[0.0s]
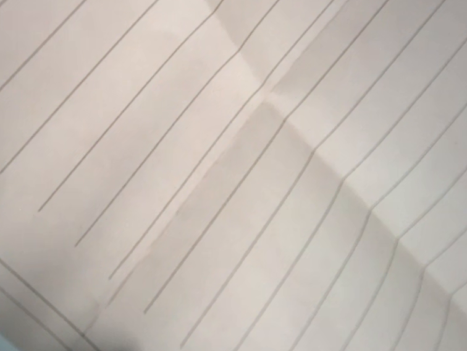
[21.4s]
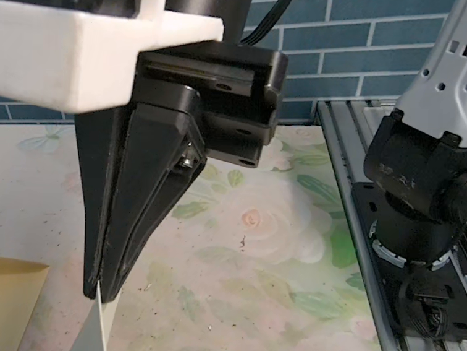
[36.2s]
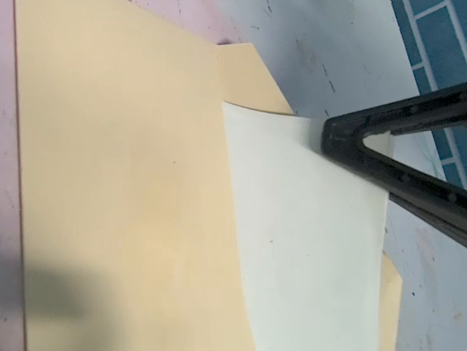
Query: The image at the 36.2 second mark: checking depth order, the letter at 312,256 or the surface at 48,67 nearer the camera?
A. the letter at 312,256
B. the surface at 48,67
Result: B
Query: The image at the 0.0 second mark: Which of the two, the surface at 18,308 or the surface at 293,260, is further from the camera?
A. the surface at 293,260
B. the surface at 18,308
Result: A
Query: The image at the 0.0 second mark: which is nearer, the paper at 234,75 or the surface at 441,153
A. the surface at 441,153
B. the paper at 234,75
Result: B
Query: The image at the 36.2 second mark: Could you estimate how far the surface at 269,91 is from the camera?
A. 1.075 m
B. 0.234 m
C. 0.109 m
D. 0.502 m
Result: B
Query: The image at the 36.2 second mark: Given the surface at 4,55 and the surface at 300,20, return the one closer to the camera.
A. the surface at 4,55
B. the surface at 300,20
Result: A
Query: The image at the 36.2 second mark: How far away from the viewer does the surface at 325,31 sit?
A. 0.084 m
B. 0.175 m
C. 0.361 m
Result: C
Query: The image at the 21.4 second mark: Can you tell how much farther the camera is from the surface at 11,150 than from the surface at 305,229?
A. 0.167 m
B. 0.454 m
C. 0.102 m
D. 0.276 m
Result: C
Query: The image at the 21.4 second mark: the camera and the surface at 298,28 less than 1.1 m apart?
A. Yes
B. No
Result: A
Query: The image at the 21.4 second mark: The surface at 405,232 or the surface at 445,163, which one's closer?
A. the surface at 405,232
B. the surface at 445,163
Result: B
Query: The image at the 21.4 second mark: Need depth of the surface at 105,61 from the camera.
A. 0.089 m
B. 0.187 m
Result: A
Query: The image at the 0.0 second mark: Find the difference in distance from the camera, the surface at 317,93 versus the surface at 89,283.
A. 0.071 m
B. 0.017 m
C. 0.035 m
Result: C
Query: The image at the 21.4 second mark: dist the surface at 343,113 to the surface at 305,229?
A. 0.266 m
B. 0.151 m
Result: A
